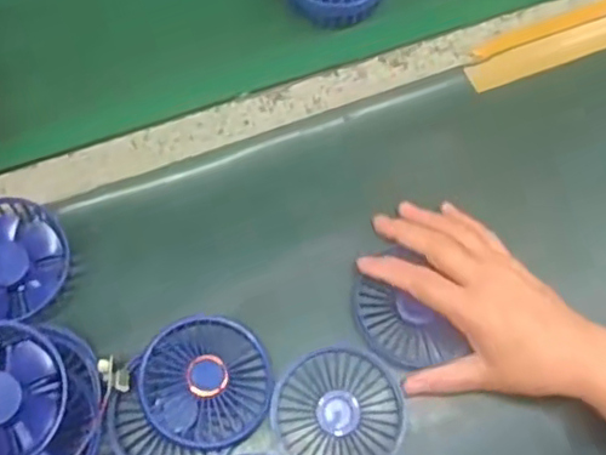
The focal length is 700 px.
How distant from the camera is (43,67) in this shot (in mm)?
661

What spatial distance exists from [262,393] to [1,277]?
0.196 metres

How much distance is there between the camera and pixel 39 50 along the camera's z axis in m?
0.660

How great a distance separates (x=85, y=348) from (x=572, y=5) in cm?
46.2

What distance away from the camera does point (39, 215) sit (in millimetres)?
501

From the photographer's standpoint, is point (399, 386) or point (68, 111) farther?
point (68, 111)

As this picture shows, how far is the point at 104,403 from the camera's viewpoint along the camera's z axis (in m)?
0.460

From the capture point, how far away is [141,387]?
0.469 m

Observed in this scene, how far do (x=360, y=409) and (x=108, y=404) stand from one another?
16.6cm

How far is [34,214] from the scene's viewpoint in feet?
1.643

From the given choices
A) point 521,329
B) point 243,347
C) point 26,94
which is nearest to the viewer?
point 521,329

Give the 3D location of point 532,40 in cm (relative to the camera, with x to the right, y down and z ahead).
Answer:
(18.6, -15.2, 56.6)

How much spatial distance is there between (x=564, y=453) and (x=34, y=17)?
0.579 metres

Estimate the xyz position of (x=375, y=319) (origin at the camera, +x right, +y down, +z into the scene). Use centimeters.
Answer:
(5.0, 6.4, 49.8)

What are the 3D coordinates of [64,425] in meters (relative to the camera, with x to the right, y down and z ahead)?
(-0.146, 0.121, 0.438)

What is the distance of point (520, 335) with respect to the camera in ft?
1.467

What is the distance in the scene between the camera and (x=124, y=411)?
0.462m

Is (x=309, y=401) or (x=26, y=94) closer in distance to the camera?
(x=309, y=401)

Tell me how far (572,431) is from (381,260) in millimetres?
163

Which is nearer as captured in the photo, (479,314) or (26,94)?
(479,314)

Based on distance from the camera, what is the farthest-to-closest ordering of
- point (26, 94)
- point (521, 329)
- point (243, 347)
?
point (26, 94), point (243, 347), point (521, 329)

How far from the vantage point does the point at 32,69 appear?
655 millimetres

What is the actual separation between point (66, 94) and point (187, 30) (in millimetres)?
146
